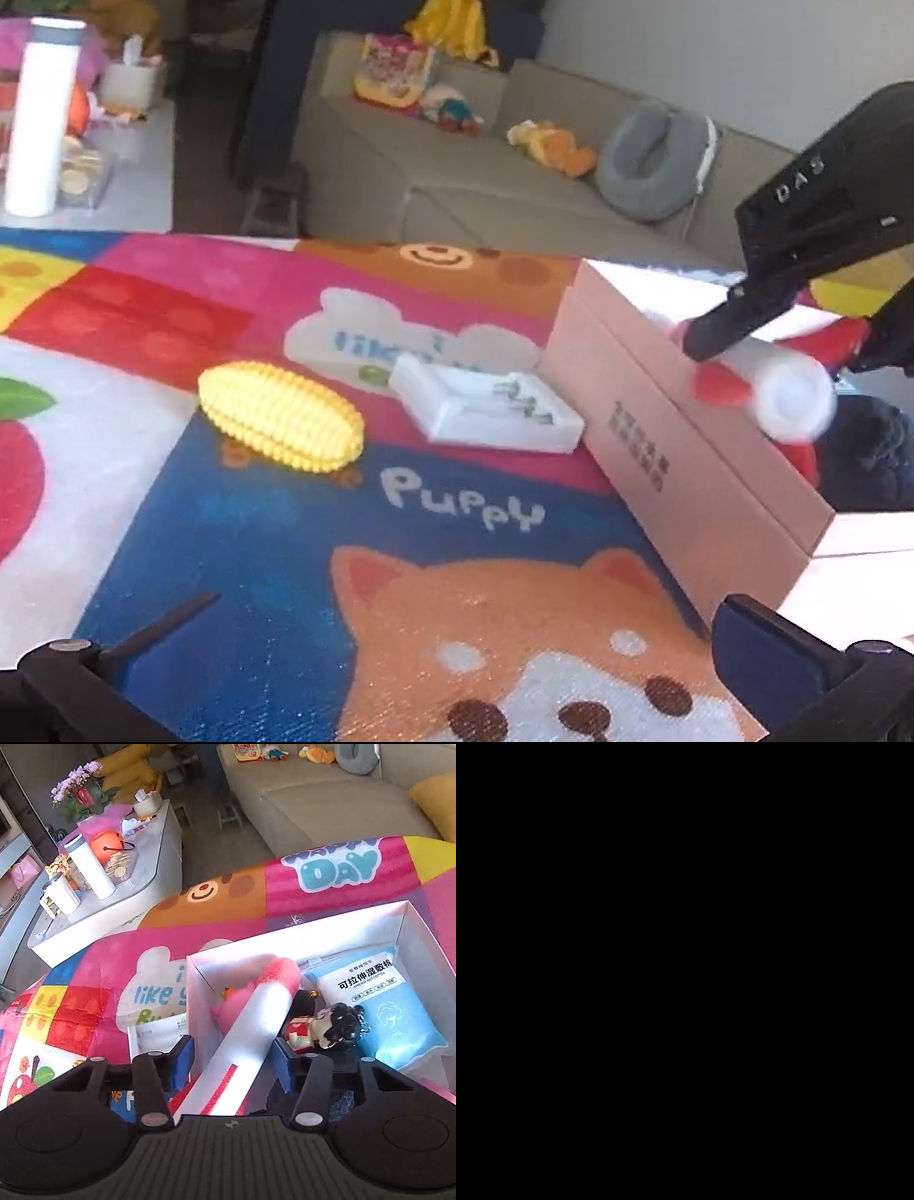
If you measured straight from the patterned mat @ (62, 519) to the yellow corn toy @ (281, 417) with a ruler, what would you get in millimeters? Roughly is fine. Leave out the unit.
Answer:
81
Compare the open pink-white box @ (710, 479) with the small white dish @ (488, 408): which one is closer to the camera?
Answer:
open pink-white box
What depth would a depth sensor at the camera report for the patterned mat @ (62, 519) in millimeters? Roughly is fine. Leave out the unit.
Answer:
200
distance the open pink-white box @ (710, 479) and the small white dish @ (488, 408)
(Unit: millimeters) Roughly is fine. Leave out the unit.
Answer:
104
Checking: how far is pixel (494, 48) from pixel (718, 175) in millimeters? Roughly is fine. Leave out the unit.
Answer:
1360
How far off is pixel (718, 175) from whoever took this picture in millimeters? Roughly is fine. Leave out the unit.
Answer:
1496
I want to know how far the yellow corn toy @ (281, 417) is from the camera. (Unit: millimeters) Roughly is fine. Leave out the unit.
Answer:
250
